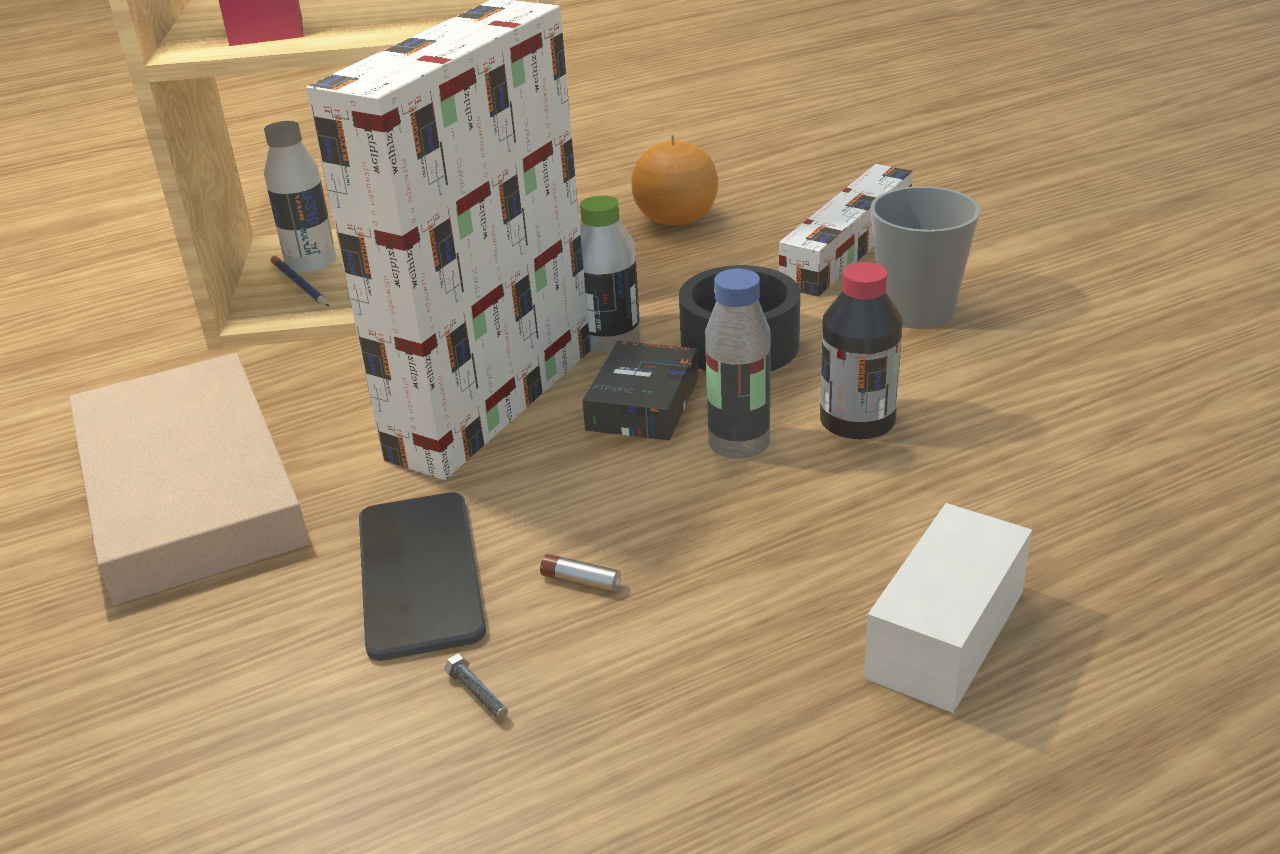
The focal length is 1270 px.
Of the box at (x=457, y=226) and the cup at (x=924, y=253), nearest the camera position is the box.
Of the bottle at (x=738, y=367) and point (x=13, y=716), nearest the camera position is point (x=13, y=716).
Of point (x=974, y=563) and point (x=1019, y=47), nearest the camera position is point (x=974, y=563).
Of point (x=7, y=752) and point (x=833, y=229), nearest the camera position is point (x=7, y=752).
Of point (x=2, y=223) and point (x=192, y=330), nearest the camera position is point (x=192, y=330).
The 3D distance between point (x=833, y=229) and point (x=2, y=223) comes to 858 mm.
